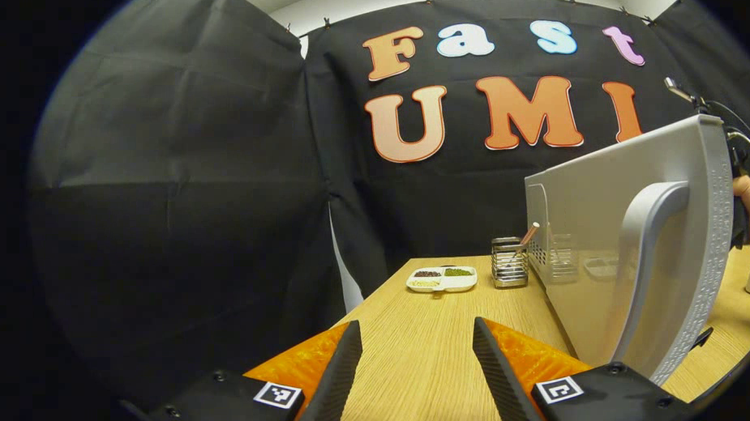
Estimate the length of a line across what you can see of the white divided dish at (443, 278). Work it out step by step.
Real size: about 18.0 cm
Opposite edges: (406, 280), (477, 278)
Size in pixels = sqrt((477 - 406)^2 + (280 - 278)^2) = 71 px
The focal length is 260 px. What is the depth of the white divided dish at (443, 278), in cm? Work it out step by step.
Distance = focal length * real size / size in pixels = 260 * 18.0 / 71 = 65.9 cm
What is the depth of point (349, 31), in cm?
104.6
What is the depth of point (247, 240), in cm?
67.3
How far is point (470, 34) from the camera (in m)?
0.88
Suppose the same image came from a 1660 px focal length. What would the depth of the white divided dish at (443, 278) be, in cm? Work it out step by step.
Distance = focal length * real size / size in pixels = 1660 * 18.0 / 71 = 420.8 cm
